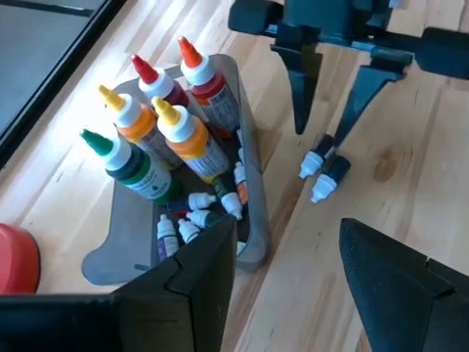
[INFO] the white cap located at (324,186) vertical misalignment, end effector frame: 2 inches down
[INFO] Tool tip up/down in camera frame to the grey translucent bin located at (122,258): down
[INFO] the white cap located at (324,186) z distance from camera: 11 inches
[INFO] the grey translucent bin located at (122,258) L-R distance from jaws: 5 inches left
